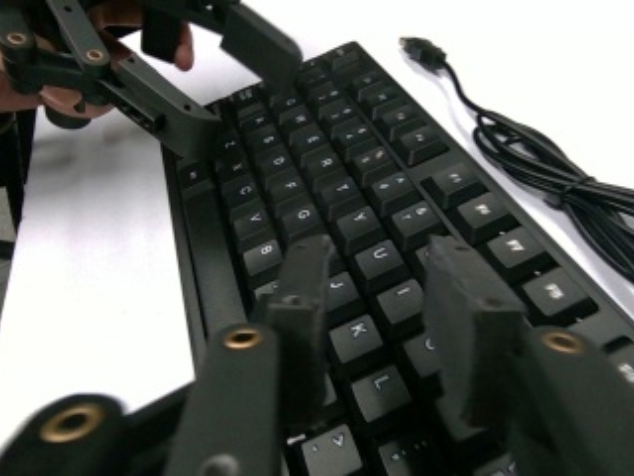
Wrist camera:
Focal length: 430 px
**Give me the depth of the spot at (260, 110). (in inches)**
9

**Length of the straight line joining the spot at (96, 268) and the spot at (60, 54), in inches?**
4

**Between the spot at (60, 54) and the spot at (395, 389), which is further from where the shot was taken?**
spot at (60, 54)

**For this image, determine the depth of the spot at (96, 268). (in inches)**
8

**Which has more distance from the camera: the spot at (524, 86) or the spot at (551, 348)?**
spot at (524, 86)

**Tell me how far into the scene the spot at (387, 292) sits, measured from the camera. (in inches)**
6

